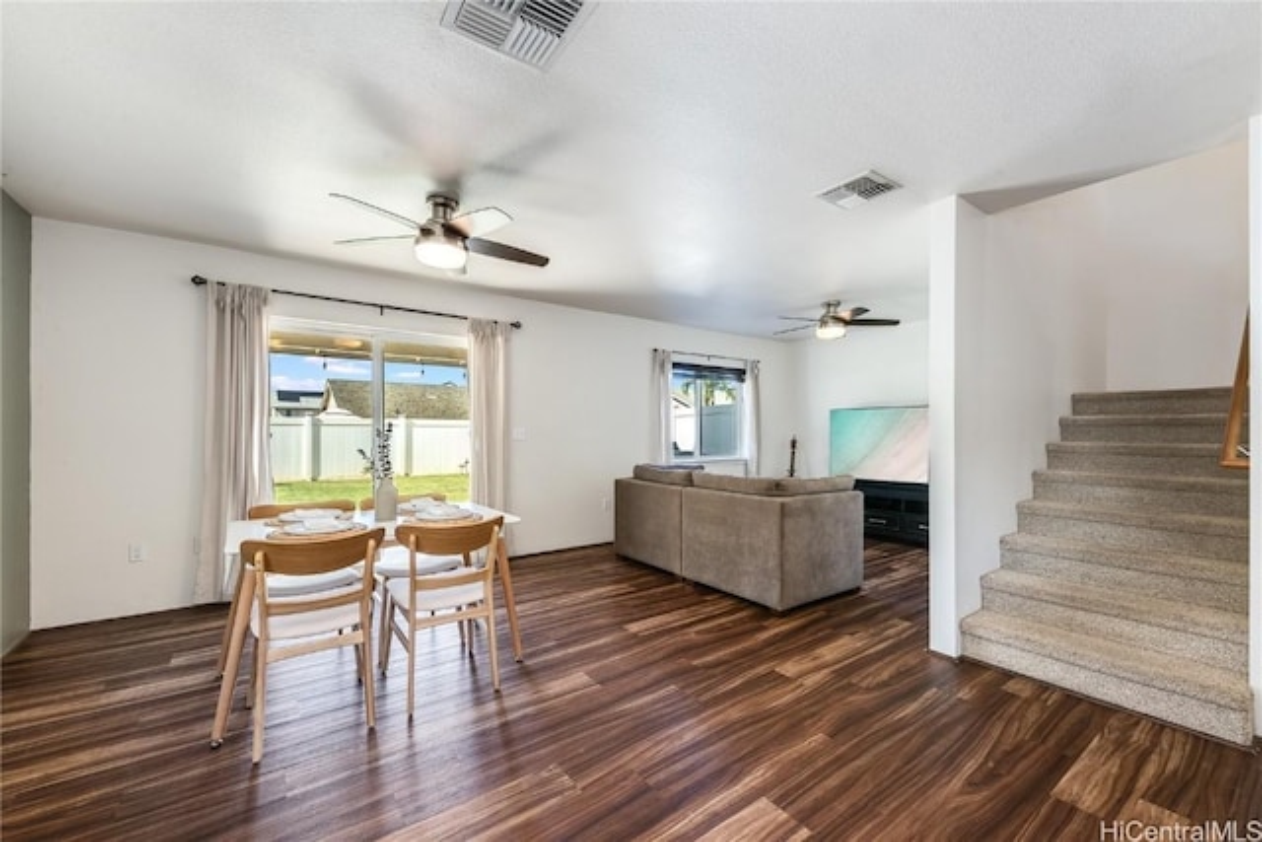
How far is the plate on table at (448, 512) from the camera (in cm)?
275.4
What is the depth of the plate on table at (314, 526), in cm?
237.7
